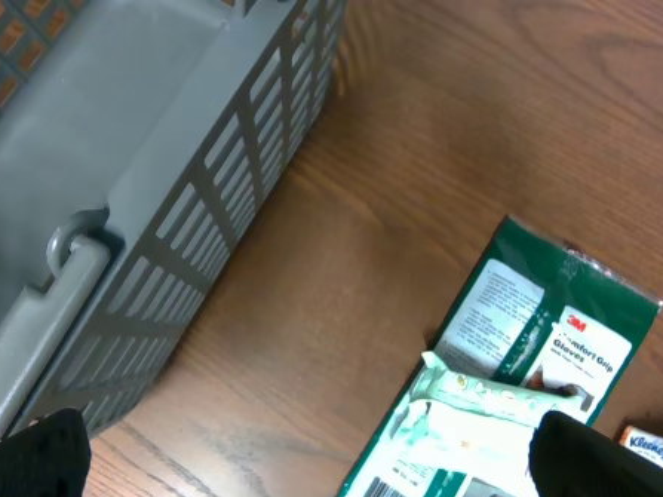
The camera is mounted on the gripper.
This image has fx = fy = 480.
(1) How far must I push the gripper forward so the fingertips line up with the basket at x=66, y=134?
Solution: Around 34.9 cm forward.
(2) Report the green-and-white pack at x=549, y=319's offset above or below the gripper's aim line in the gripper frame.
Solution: You'd move 13.3 cm down.
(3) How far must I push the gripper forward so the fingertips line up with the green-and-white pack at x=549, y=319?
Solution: Around 25.4 cm forward.
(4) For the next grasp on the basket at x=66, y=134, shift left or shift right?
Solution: My answer: left.
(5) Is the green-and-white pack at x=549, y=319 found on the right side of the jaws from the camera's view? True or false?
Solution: True
